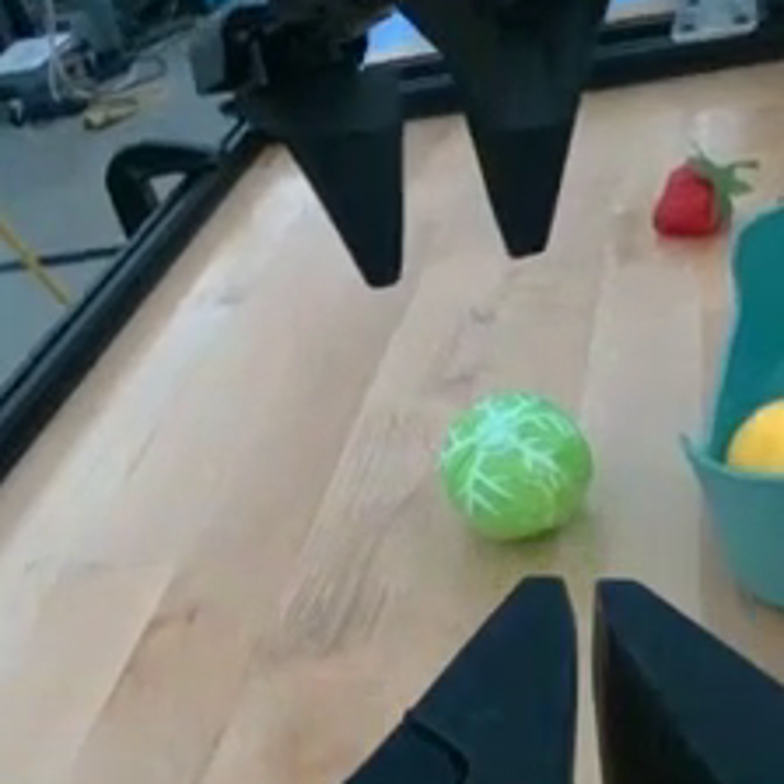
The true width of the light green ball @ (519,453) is 4.8 cm.
